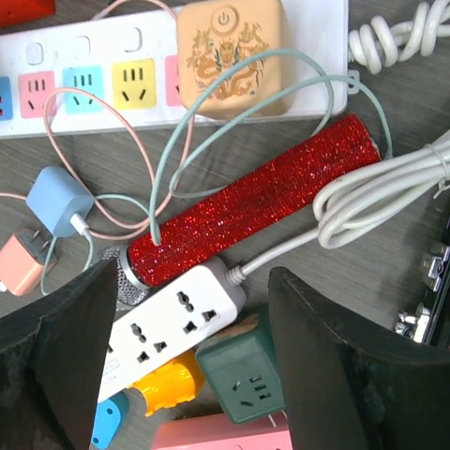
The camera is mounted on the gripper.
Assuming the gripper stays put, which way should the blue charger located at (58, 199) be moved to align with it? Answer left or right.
right
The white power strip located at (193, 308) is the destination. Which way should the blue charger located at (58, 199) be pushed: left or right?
right
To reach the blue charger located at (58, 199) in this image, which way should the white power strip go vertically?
up
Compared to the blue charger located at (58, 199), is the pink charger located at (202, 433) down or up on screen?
down
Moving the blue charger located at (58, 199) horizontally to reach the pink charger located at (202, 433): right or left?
right
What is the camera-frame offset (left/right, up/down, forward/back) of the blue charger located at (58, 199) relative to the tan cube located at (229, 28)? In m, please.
0.127 m left, 0.080 m down, 0.113 m forward
